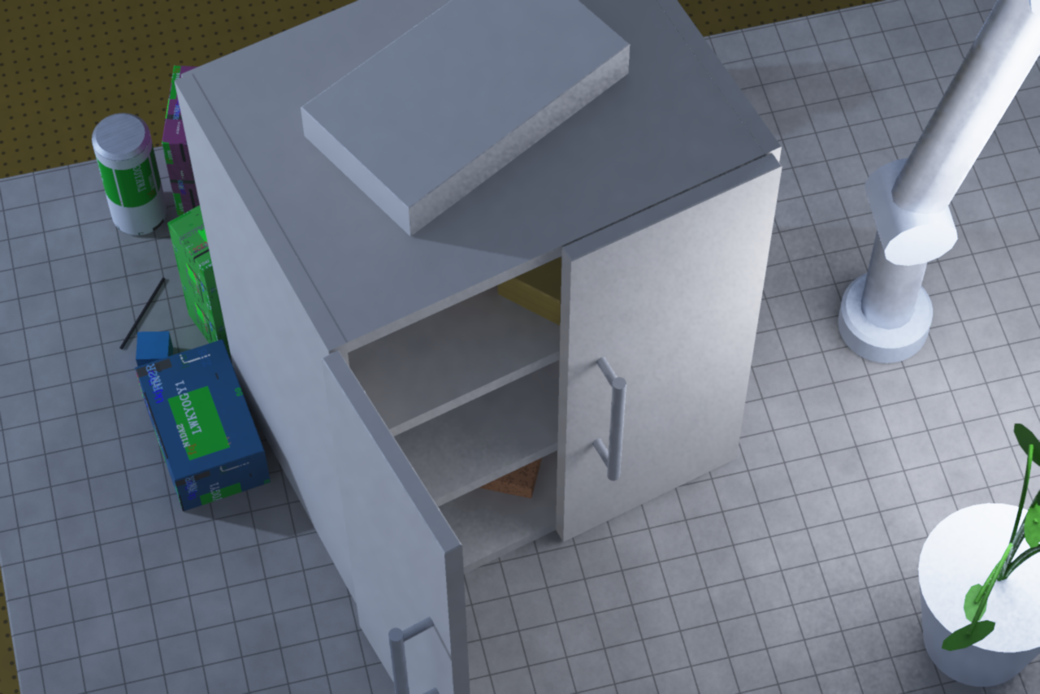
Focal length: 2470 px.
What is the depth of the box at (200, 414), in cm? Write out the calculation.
Physical size ≈ 13.6 cm
Opposite edges: (179, 353), (228, 495)
Apparent size = sqrt((228 - 179)^2 + (495 - 353)^2) = 150 px
Depth = focal length * physical size / apparent size = 2470 * 13.6 / 150 = 223.9 cm
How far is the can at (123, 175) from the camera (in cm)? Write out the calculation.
Physical size ≈ 5.1 cm
Opposite edges: (102, 181), (157, 167)
Apparent size = sqrt((157 - 102)^2 + (181 - 167)^2) = 57 px
Depth = focal length * physical size / apparent size = 2470 * 5.1 / 57 = 221.0 cm
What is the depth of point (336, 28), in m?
1.903
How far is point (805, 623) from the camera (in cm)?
216.1
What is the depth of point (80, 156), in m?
3.522
